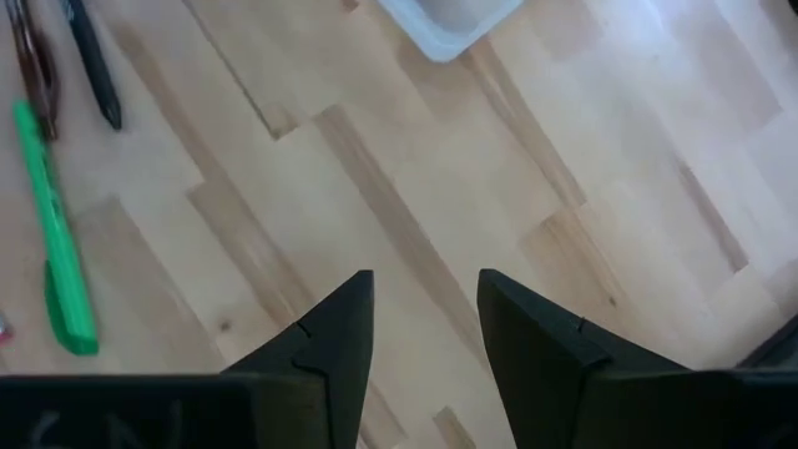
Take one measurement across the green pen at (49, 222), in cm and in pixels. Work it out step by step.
Physical size ≈ 13.4 cm
Opposite edges: (21, 102), (80, 354)
Size in the image = √((80 - 21)² + (354 - 102)²) = 259 px
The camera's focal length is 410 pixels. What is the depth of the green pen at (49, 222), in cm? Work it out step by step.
Depth = focal length × physical size / size in the image = 410 × 13.4 / 259 = 21.2 cm
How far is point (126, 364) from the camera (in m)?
0.214
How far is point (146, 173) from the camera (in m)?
0.222
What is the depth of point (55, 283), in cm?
20.5
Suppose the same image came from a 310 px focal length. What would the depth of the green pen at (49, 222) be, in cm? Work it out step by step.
Depth = focal length × physical size / size in the image = 310 × 13.4 / 259 = 16.0 cm
